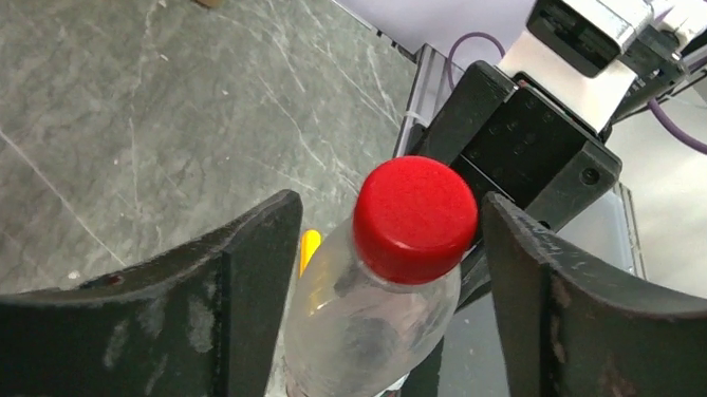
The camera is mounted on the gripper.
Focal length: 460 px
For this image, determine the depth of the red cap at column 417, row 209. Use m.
About 0.115 m.

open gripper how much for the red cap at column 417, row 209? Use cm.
About 3.0 cm.

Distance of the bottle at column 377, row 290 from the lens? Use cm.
About 12.8 cm.

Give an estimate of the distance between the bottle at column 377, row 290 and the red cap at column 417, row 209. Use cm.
About 3.0 cm.

